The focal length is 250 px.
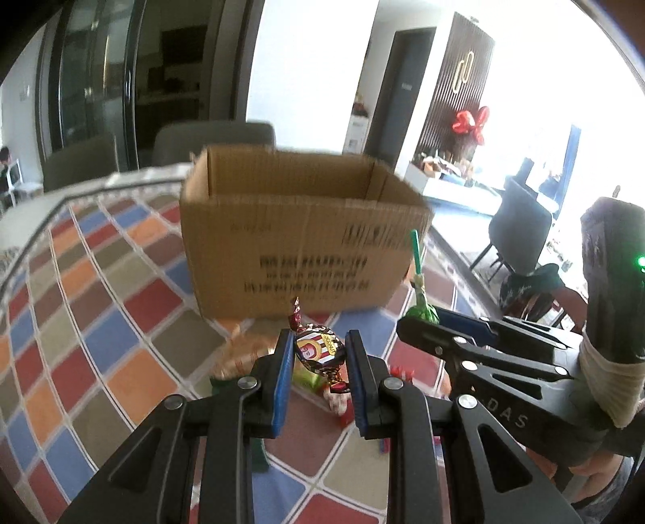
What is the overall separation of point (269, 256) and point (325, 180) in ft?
0.54

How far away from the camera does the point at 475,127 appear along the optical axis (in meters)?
1.90

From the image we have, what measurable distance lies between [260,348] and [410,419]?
0.17 meters

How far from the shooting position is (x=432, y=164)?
2.06 metres

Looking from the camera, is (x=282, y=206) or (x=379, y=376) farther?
(x=282, y=206)

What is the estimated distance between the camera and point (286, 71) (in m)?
0.97

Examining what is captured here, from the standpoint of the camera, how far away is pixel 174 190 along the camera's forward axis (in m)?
0.46

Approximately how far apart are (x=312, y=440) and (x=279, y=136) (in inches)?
56.59

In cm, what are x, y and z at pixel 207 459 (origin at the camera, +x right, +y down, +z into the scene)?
(-2.8, 4.7, 4.5)

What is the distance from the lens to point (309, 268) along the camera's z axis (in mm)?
231

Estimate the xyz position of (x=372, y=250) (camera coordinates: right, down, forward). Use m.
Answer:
(0.051, -0.022, 0.231)

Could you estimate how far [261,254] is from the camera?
0.676 feet

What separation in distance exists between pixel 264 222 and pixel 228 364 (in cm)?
13.1

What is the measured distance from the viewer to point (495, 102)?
1797mm

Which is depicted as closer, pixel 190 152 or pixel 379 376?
pixel 379 376

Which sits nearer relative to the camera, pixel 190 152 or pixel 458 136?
pixel 190 152

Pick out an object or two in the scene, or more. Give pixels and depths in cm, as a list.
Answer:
- open cardboard box [302,229]: 19.6 cm
- wrapped coconut candy [318,353]: 11.4 cm

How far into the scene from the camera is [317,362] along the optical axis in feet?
0.37
